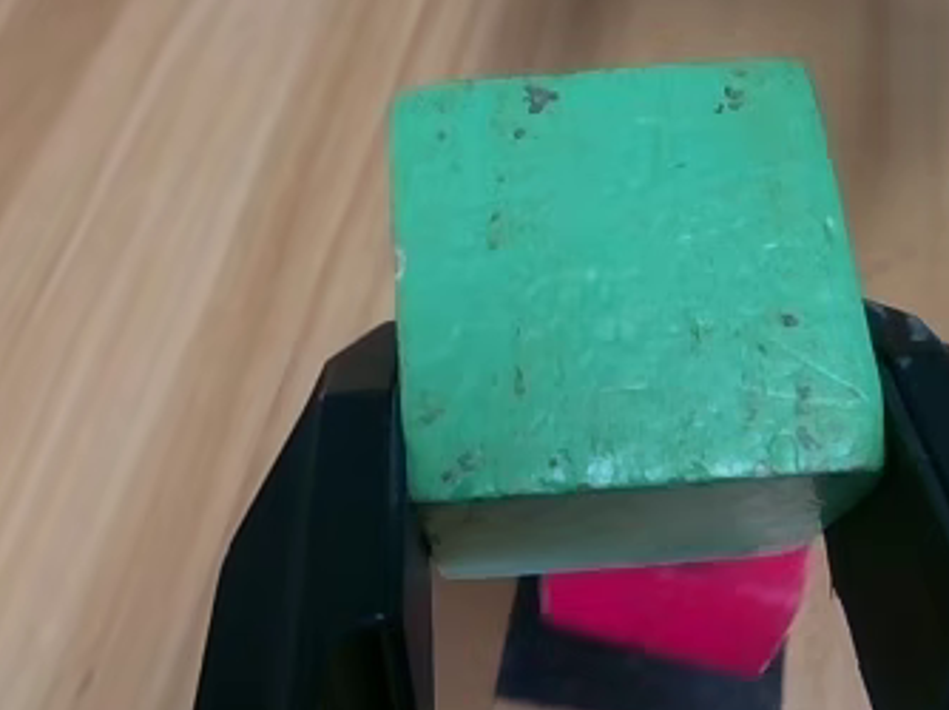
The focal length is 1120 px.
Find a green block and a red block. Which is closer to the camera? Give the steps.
Green block: at (632, 308), depth: about 9.5 cm
Red block: at (677, 614), depth: about 18.1 cm
Depths: 9.5 < 18.1
Closer: green block
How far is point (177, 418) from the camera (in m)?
0.231
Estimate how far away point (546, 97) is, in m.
0.103
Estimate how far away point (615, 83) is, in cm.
10.4
